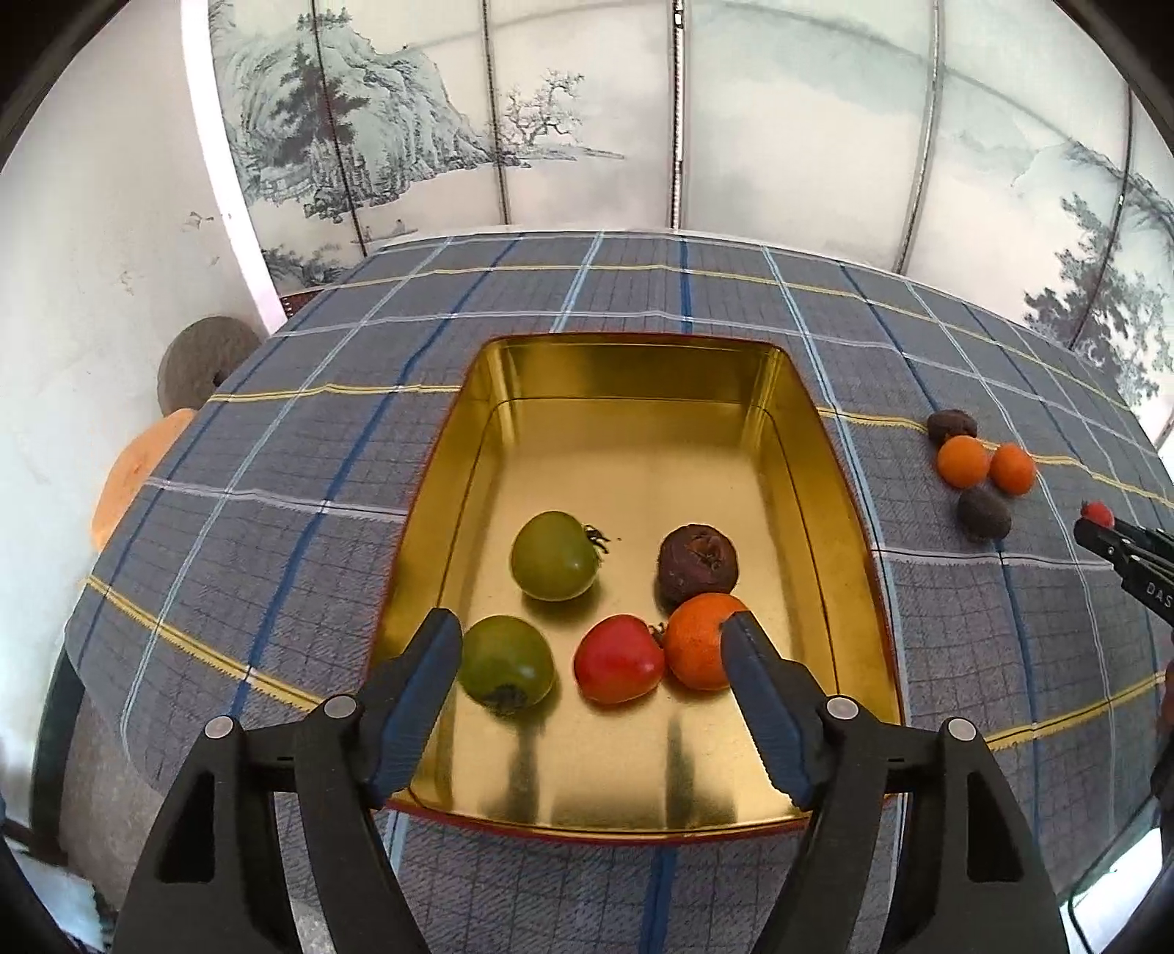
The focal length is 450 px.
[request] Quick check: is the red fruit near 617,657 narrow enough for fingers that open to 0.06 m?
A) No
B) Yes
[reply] B
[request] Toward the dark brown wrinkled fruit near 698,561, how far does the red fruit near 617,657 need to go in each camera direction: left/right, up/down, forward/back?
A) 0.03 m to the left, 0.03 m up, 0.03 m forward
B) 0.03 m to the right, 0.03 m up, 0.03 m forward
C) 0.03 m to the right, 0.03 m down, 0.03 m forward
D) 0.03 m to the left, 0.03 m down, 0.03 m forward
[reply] B
